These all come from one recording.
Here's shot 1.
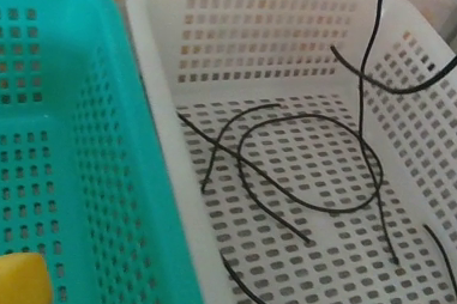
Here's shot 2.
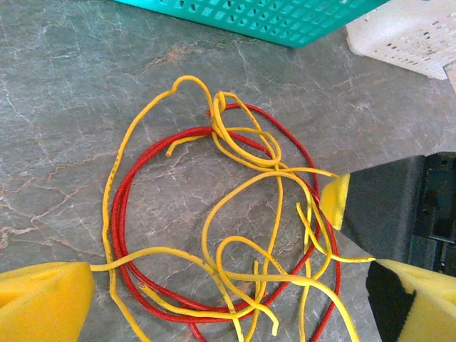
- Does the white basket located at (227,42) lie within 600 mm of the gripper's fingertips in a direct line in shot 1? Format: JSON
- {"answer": true}
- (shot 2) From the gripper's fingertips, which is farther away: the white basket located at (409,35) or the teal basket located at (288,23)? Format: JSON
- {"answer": "white basket"}
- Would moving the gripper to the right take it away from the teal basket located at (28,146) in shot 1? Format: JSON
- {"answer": true}
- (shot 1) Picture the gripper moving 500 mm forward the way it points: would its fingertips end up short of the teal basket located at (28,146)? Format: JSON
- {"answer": false}
